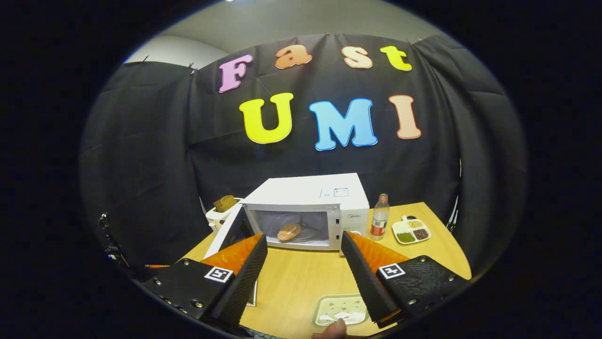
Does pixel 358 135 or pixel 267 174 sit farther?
pixel 267 174

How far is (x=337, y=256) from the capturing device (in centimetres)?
45.1

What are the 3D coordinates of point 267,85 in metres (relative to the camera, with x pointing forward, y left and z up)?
(0.714, 0.192, 0.566)

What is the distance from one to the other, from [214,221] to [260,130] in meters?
0.585

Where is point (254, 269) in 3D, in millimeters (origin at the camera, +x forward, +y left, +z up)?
(93, 38, -87)

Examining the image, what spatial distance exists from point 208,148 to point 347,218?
930 millimetres

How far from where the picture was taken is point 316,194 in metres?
0.465

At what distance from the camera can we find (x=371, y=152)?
70.8cm

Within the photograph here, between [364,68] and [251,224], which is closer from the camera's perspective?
[251,224]

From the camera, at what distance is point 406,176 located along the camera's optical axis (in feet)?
2.255

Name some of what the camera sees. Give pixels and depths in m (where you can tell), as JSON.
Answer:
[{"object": "microwave oven", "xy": [305, 212]}, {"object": "pale tray", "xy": [341, 310]}, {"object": "clear bottle", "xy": [380, 217]}, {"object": "divided dish", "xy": [410, 230], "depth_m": 0.449}, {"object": "wooden table", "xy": [297, 283], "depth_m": 0.354}, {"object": "food", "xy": [289, 231], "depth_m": 0.534}]

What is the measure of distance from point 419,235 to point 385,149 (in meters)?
0.500

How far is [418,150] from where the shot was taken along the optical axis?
2.084ft

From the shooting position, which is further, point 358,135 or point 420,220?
point 358,135

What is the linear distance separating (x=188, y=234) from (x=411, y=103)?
168.1cm

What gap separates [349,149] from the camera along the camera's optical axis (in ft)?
2.399

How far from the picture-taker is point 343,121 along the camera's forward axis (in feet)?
2.297

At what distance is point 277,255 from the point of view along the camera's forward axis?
489 mm
